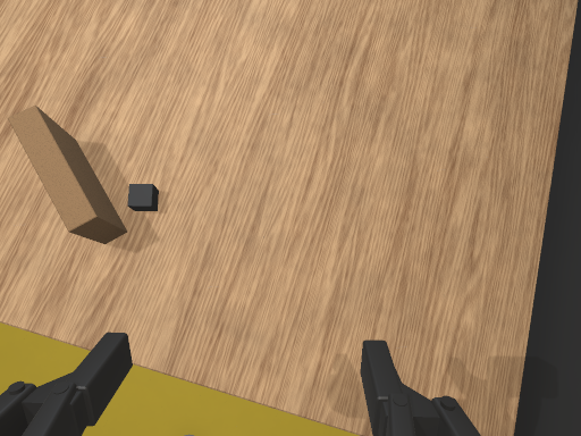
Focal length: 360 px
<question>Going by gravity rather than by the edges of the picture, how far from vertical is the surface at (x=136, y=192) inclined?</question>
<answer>90°</answer>
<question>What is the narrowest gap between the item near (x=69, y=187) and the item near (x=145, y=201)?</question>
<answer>18 millimetres</answer>
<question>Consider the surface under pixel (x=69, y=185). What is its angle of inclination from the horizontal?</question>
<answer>1°</answer>
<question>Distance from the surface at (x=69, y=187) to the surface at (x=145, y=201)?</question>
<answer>79 millimetres</answer>
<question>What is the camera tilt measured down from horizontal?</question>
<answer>77°</answer>
